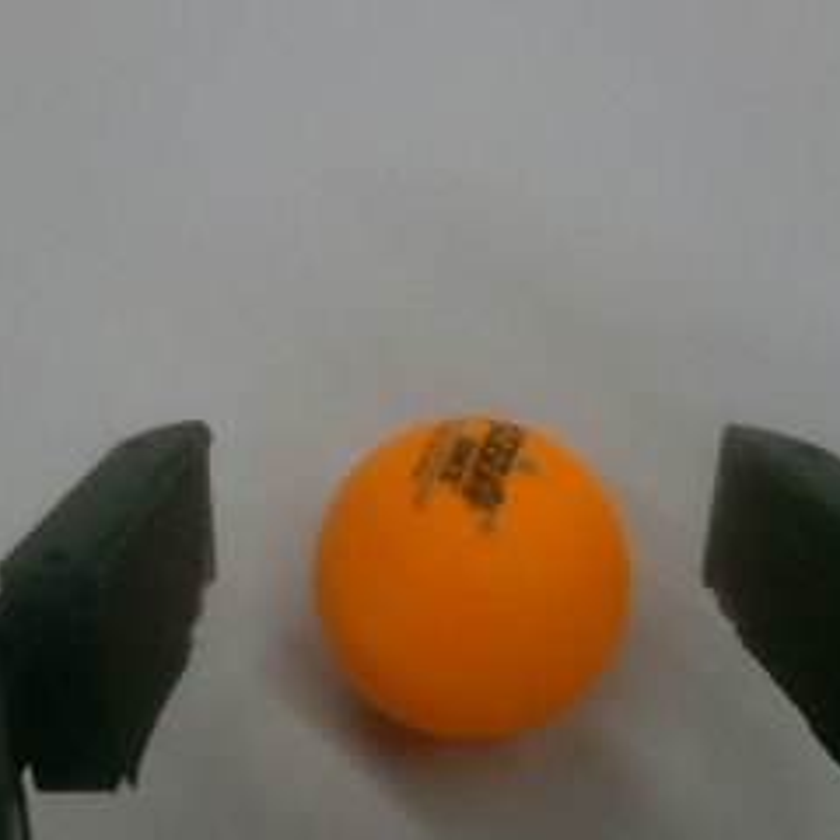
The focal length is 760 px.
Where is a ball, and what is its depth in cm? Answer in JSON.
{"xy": [474, 572], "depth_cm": 8.4}
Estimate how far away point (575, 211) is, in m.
0.163
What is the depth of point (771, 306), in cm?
15.2
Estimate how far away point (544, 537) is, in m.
0.085
